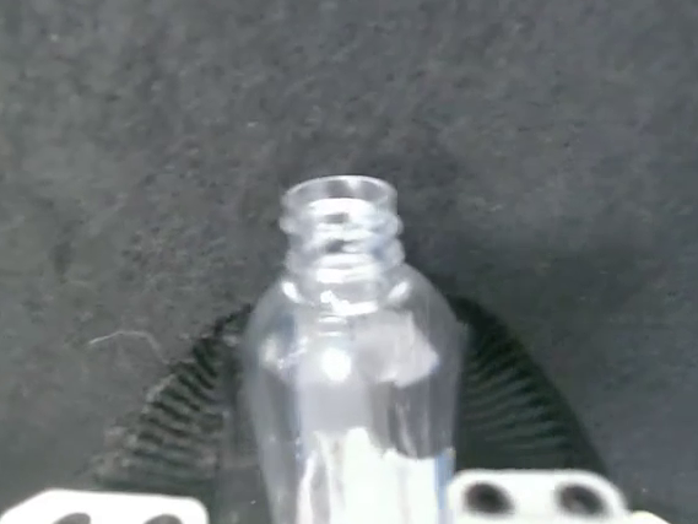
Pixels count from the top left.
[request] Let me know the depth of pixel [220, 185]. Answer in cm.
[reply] 11.2 cm
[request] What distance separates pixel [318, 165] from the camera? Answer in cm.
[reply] 10.9 cm
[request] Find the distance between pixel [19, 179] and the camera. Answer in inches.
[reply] 4.5 in
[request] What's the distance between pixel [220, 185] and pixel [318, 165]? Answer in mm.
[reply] 20 mm
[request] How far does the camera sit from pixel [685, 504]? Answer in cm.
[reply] 14.3 cm
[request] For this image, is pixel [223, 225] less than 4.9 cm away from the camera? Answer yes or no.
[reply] no
